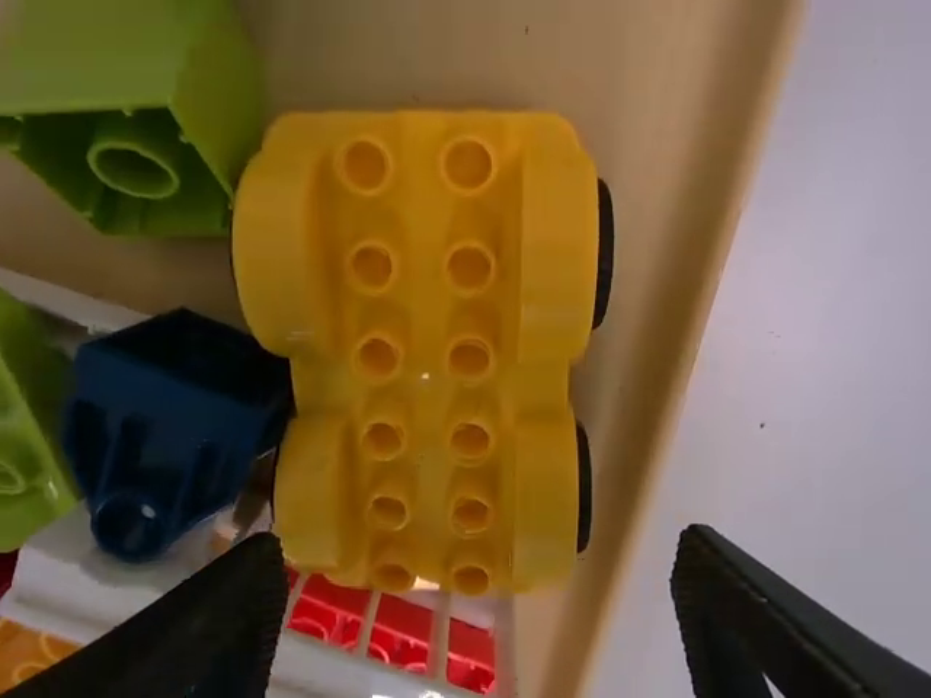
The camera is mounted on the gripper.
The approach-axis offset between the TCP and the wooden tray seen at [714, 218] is 4.1 centimeters.
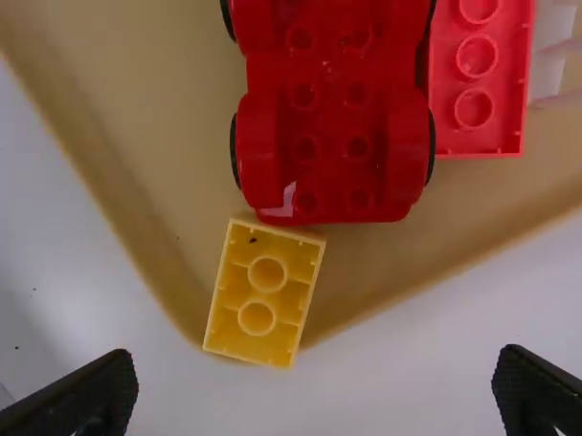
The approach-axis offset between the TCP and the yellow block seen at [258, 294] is 3.8 centimeters.
